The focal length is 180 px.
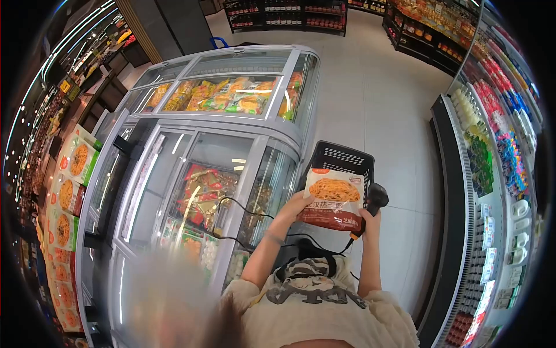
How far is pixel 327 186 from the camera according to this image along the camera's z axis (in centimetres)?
48.9

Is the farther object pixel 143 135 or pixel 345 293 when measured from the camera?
pixel 143 135

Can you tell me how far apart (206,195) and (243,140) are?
1.782 ft

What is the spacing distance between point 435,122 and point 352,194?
1927 millimetres

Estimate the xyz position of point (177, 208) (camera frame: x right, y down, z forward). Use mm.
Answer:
(-683, 231, 1053)

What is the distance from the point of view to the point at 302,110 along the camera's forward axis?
3.209ft

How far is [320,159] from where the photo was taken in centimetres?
122.8

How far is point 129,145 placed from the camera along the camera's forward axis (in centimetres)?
69.8

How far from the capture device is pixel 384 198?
403 mm

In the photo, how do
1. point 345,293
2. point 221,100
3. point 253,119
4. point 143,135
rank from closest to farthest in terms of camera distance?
point 345,293
point 253,119
point 143,135
point 221,100

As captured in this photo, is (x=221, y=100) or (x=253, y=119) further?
(x=221, y=100)

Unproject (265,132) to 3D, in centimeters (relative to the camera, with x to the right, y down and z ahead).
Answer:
(-5.1, -16.5, 69.2)

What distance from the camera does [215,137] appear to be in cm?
76.9

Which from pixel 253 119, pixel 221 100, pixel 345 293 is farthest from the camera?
pixel 221 100

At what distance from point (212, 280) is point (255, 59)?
1.547m

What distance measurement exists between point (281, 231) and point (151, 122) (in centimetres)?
98.6

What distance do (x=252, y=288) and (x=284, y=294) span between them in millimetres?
109

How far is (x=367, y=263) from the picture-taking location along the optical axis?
364mm

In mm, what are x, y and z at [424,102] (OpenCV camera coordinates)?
(1793, -870, 1483)

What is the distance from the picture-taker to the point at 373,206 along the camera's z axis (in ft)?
1.336

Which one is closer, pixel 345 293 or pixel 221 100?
pixel 345 293

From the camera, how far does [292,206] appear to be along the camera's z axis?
0.451 meters

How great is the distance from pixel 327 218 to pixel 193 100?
1425 millimetres
